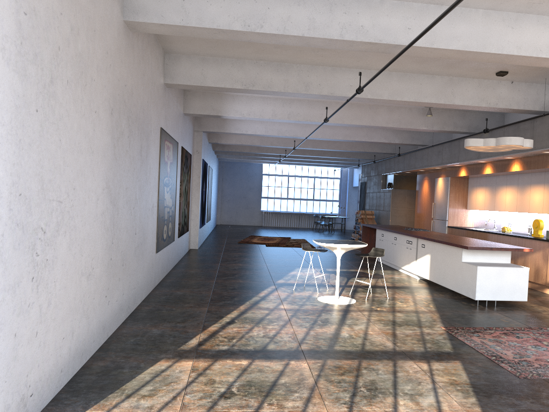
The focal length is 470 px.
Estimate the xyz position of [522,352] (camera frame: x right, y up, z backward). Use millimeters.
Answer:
(2552, -1520, -5317)

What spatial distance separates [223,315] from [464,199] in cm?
944

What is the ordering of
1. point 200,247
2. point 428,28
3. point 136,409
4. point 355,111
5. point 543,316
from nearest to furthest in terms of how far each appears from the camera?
point 136,409
point 428,28
point 543,316
point 355,111
point 200,247

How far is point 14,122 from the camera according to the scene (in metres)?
2.80

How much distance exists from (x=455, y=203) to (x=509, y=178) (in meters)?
2.19

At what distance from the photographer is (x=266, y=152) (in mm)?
19801

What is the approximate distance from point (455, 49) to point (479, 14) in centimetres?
51

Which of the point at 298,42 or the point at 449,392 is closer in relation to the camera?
the point at 449,392

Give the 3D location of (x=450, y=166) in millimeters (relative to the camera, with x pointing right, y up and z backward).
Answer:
(4338, 1386, -13214)

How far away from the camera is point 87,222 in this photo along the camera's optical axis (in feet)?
13.9

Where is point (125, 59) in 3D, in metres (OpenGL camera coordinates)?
(-1.92, 1.78, -5.39)

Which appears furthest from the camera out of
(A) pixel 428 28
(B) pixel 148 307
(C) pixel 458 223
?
(C) pixel 458 223

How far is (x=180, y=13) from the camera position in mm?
5272

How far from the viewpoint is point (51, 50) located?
10.8 feet

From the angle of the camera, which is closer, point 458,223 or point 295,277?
point 295,277

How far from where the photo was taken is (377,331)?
233 inches

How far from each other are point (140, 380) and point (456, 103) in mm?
7205

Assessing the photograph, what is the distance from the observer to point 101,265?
4.75 m

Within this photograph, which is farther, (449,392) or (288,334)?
(288,334)

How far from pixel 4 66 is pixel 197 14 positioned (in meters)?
3.04

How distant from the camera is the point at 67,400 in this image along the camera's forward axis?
3.58 metres

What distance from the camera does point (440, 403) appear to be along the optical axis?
3.85 m

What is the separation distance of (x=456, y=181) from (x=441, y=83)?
17.9ft
